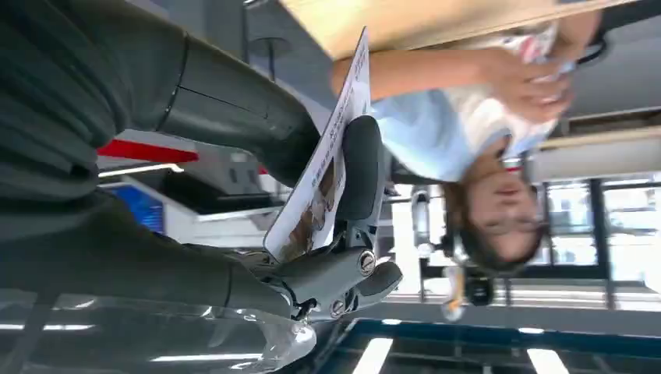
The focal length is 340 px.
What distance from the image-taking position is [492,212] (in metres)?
0.716

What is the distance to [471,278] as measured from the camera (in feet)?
6.025

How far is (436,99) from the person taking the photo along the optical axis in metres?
0.676

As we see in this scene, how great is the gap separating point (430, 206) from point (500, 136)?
41.93 inches

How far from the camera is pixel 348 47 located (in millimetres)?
593

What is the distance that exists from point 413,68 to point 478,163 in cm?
33.3

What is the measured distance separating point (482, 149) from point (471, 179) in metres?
0.073

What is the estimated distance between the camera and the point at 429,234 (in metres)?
1.783

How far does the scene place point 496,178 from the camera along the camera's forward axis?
73.2 centimetres

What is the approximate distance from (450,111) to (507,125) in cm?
15.6

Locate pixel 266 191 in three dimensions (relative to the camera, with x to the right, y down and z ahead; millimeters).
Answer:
(-232, 7, 1209)

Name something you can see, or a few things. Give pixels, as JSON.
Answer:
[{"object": "card", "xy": [323, 178]}]

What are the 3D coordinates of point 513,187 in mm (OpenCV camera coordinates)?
(385, -4, 708)

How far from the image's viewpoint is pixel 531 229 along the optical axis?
0.696 meters

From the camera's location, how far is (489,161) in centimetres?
77.7
